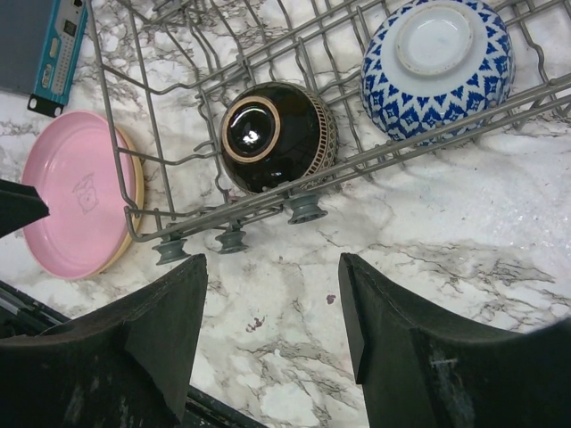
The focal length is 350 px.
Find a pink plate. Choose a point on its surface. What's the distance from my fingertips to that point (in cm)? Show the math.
Where the fingertips would meet: pixel (274, 262), depth ≈ 14.9 cm
Pink plate: pixel (70, 165), depth ≈ 44.4 cm
Ahead = object depth - fingertip depth = 44.4 - 14.9 = 29.5 cm
Right of the fingertips ≈ -27.4 cm
Down from the fingertips ≈ -8.5 cm
Distance = √(ahead² + right² + down²) = √(29.5² + (-27.4)² + (-8.5)²) = 41.1 cm
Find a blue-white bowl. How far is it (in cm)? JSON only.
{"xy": [439, 62], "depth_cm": 23.2}
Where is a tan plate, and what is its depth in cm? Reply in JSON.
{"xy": [139, 180], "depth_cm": 38.5}
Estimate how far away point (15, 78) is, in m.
0.450
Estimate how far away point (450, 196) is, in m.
0.284
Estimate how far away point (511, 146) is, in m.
0.269
